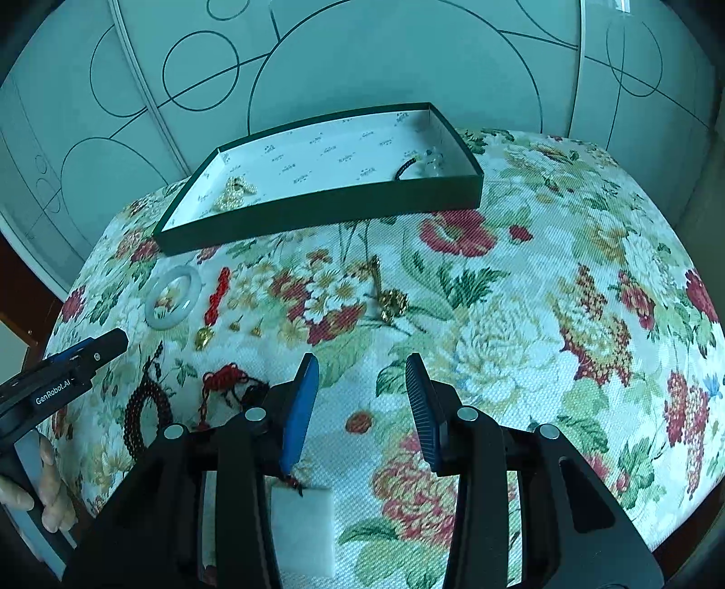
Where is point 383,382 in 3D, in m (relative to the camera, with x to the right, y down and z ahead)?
(0.012, 0.051, 0.152)

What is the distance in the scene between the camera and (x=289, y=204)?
218mm

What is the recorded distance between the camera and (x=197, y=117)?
0.35 meters

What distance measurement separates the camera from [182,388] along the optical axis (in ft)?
0.55

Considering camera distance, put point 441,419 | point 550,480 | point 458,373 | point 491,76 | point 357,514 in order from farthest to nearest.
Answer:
point 491,76
point 458,373
point 357,514
point 441,419
point 550,480

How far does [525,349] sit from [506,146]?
0.920ft

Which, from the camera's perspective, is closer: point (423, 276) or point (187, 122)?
point (423, 276)

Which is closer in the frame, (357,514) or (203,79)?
(357,514)

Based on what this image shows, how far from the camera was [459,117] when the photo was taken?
0.36m

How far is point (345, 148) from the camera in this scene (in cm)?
32.6

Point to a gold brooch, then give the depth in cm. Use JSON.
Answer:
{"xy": [389, 301], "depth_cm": 17.8}

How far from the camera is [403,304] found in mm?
174

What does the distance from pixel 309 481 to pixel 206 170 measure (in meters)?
0.40

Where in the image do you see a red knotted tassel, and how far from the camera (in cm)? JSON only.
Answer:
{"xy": [226, 385], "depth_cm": 15.5}

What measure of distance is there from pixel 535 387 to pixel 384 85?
413 mm

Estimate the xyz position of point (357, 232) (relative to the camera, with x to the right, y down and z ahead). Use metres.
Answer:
(-0.004, -0.049, 0.228)

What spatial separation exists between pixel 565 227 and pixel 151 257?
1.489 ft

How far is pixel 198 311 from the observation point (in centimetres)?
20.7

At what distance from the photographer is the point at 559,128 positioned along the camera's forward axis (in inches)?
13.17
